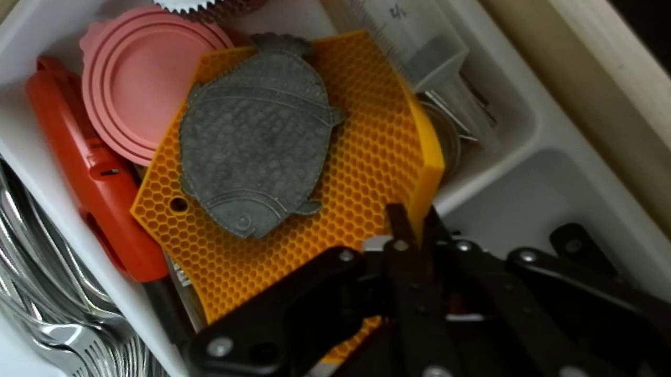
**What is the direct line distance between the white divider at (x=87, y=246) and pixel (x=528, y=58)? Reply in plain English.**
A string stretched from the white divider at (x=87, y=246) to pixel (x=528, y=58) would measure 25.9 cm.

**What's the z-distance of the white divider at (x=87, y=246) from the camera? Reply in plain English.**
The camera sees the white divider at (x=87, y=246) at a depth of 22.8 cm.

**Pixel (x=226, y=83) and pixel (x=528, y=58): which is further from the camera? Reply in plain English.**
Seen from the camera, of pixel (x=226, y=83) and pixel (x=528, y=58) the further one is pixel (x=226, y=83).

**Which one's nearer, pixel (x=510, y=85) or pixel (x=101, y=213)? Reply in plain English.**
Weighing pixel (x=510, y=85) against pixel (x=101, y=213) for camera distance, the nearer is pixel (x=510, y=85).

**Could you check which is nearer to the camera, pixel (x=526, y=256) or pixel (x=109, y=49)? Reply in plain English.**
Out of pixel (x=526, y=256) and pixel (x=109, y=49), closest to the camera is pixel (x=526, y=256).

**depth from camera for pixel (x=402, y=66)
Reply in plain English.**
The z-distance from the camera to pixel (x=402, y=66) is 18.3 cm.

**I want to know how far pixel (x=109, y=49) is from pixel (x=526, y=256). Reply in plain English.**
Straight-line distance, pixel (x=109, y=49) to pixel (x=526, y=256): 23.6 cm.

